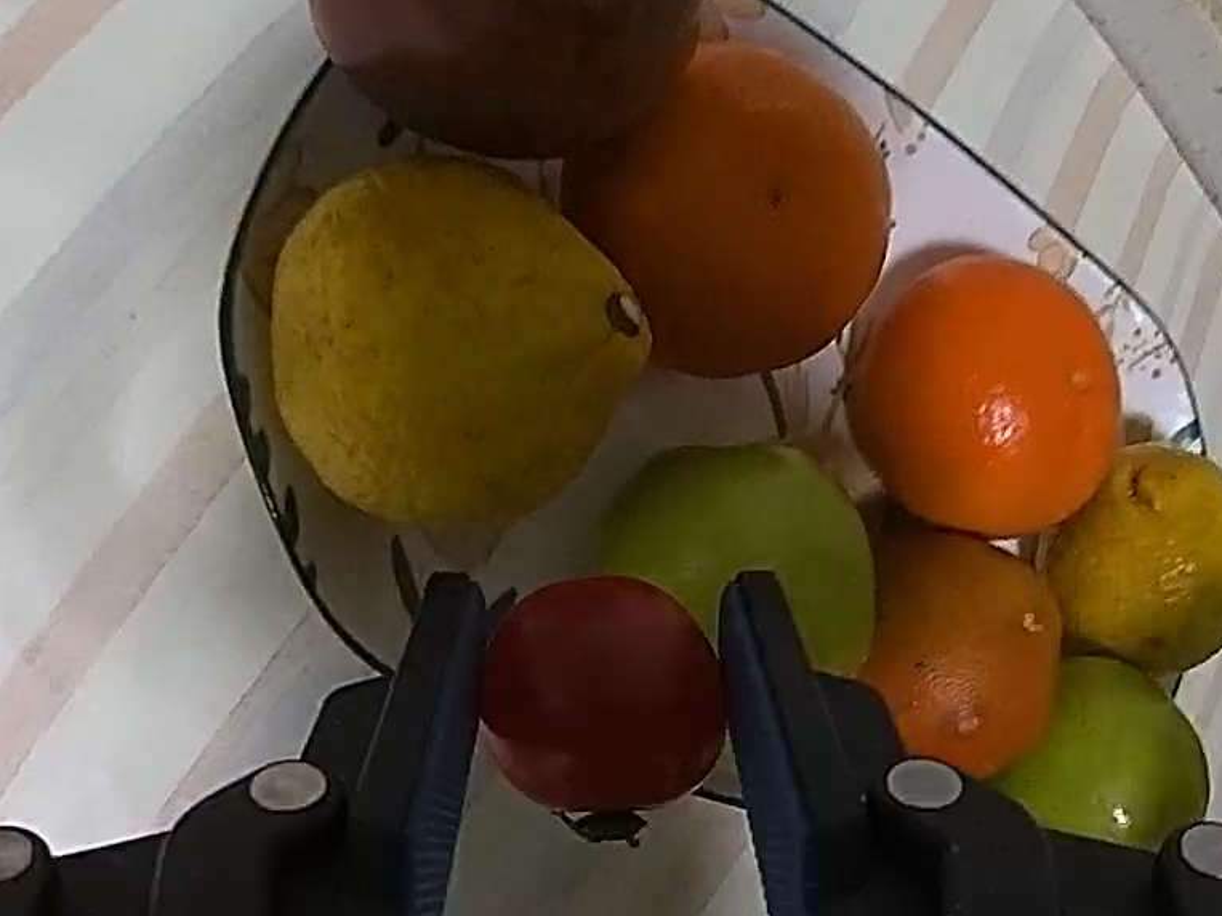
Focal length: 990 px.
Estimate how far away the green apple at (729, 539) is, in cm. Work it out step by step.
Physical size ≈ 4.8 cm
Edges: (609, 512), (874, 573)
Size in the image = √((874 - 609)² + (573 - 512)²) = 272 px
Depth = focal length × physical size / size in the image = 990 × 4.8 / 272 = 17.5 cm
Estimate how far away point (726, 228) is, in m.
0.162
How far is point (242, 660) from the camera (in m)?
0.172
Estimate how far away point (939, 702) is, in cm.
17.1
